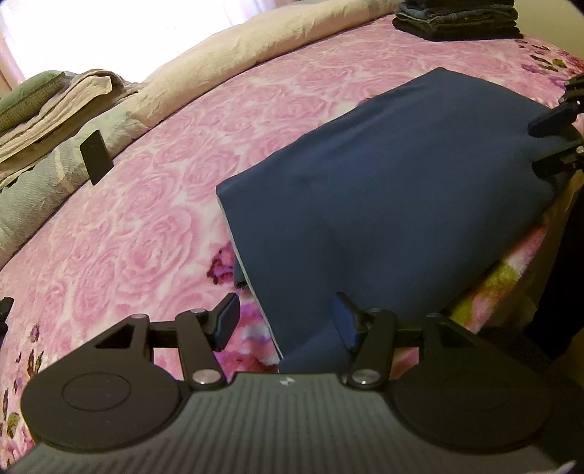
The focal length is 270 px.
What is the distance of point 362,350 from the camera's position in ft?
0.236

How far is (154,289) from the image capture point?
0.231 meters

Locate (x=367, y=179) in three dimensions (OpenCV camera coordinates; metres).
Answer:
(0.055, -0.037, 0.182)

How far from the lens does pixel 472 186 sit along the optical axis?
141 mm

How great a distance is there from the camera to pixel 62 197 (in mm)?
533

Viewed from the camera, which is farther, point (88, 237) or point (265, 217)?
point (88, 237)

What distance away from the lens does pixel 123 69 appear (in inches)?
46.95

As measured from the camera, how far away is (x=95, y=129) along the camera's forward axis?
1.821 ft

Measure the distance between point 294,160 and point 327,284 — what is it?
0.414 feet

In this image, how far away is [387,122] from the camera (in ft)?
0.706

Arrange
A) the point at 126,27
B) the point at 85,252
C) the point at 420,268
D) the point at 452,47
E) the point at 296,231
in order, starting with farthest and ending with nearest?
1. the point at 126,27
2. the point at 452,47
3. the point at 85,252
4. the point at 296,231
5. the point at 420,268

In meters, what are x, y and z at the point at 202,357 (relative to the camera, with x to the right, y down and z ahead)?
(-0.024, 0.035, 0.069)

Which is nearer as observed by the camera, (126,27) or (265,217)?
(265,217)

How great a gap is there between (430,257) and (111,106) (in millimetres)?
870

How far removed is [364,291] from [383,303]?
0.013m

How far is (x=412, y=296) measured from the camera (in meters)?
0.128

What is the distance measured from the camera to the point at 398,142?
0.628 feet

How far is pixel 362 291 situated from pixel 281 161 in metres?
0.151

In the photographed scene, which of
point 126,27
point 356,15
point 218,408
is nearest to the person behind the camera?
point 218,408

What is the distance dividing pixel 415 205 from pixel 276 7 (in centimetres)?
203.8

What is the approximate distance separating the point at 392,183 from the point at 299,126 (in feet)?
0.697

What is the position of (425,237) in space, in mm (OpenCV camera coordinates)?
(76, 2, 139)
